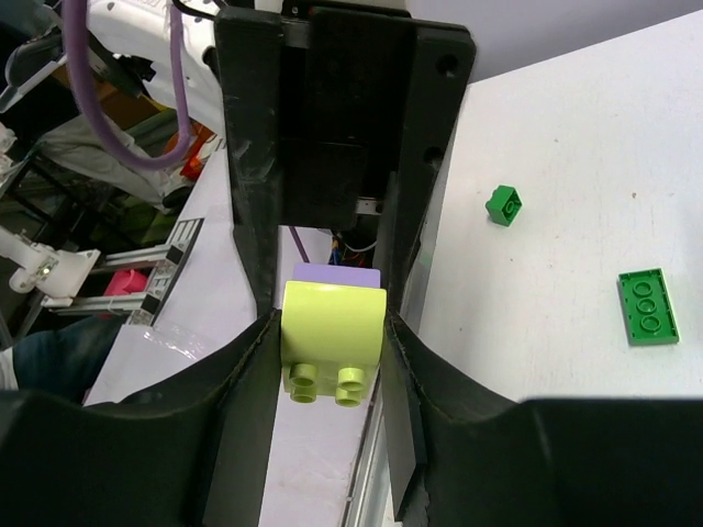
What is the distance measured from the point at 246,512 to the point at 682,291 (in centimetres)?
39.8

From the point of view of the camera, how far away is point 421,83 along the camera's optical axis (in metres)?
0.152

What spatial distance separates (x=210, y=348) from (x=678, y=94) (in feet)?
2.210

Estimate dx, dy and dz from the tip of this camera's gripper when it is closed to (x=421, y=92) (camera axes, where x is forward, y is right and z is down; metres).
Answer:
(0.004, 0.031, -0.080)

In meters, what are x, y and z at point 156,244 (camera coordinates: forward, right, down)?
(2.676, -1.221, -0.161)

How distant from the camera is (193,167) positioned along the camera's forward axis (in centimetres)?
276.2

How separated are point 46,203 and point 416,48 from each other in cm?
269.4

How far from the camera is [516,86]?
0.587m

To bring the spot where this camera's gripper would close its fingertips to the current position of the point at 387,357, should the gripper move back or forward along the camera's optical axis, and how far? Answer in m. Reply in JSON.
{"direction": "back", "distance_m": 0.034}

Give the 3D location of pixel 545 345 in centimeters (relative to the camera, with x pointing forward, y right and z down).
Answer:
(39.3, 17.8, 6.9)

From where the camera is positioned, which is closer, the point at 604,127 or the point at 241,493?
the point at 241,493

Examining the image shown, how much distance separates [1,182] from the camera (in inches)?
76.88

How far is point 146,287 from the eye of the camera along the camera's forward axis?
2.825 feet

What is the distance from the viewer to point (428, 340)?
18.20 inches

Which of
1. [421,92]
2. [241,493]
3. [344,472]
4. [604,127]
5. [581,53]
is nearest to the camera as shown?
[241,493]

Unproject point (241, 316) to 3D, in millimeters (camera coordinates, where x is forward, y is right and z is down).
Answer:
(661, -170, 72)

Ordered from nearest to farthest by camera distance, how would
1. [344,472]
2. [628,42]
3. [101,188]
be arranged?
[344,472]
[628,42]
[101,188]

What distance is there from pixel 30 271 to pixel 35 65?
48.6 centimetres

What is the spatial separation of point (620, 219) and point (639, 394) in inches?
6.73

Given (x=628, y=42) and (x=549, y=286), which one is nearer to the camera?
(x=549, y=286)

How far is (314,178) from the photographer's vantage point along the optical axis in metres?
0.197

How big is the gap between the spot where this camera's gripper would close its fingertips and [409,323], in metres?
0.351

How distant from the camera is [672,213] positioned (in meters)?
0.389

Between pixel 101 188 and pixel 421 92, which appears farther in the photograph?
pixel 101 188

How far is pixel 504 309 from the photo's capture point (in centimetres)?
43.3

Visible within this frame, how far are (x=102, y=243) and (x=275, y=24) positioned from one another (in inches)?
107.90

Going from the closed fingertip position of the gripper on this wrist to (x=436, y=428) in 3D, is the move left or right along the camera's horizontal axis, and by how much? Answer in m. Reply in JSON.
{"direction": "right", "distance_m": 0.016}
